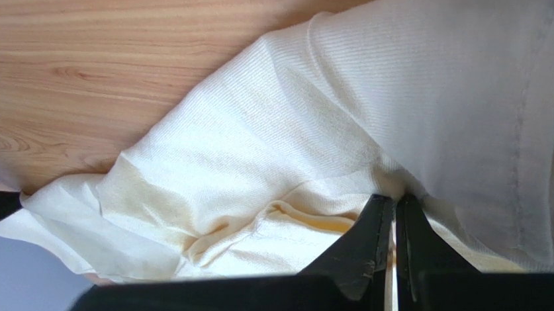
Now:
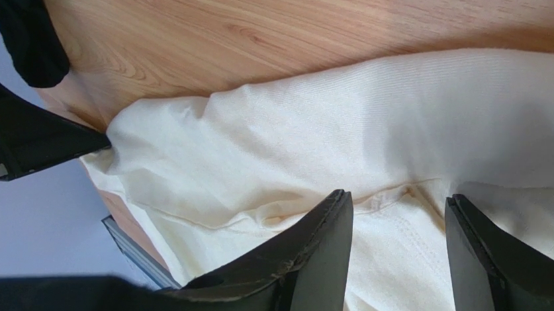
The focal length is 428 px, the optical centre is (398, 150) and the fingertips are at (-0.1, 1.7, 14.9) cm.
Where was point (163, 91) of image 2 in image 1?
[53, 154]
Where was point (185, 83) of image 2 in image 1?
[62, 139]
